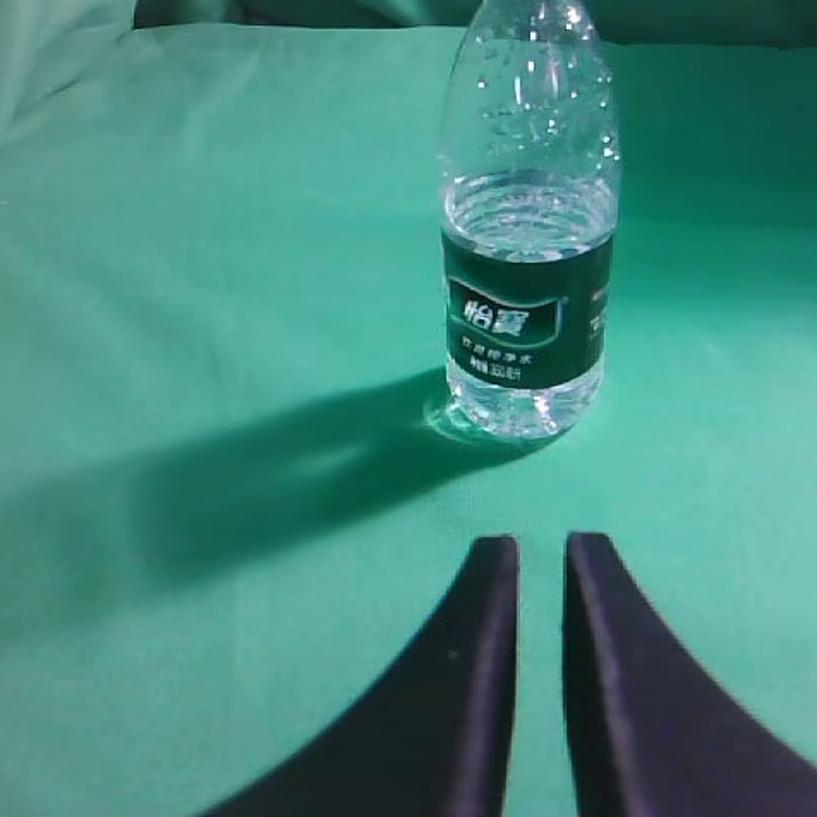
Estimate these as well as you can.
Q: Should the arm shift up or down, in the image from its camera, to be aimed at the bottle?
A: up
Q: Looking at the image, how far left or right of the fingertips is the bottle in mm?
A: left: 4
